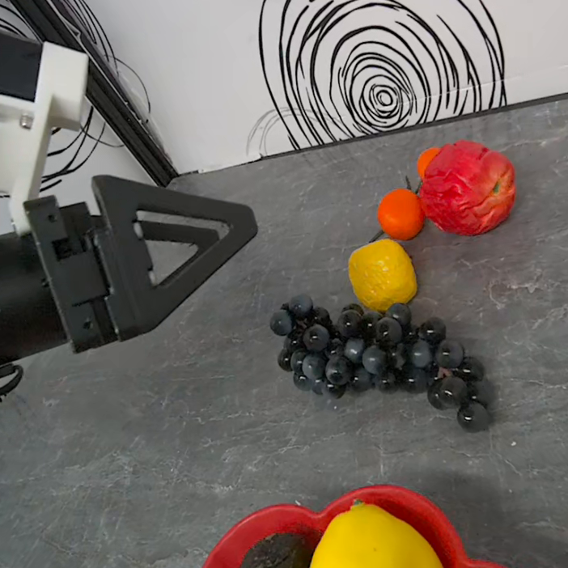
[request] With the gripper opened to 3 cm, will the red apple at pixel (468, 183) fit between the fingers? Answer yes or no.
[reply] no
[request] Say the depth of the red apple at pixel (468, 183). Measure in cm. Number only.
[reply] 41.8
